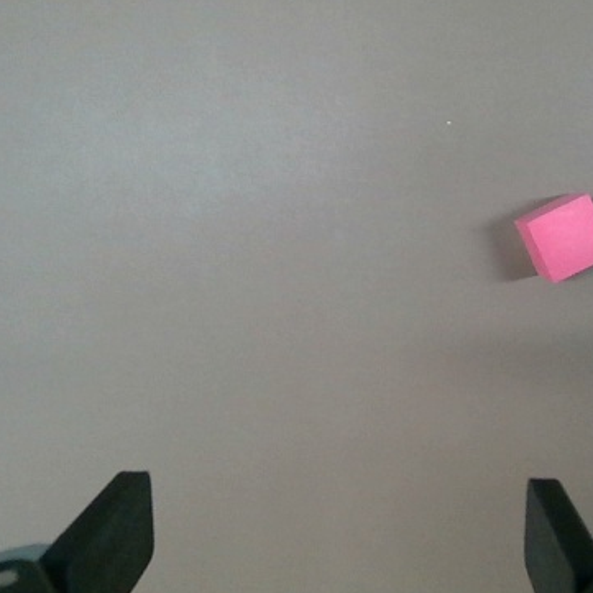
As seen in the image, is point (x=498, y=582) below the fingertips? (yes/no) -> yes
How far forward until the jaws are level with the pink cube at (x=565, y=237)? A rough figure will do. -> 40 cm
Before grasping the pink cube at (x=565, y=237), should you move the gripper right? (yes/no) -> yes
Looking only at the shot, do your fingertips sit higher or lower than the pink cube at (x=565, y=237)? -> lower
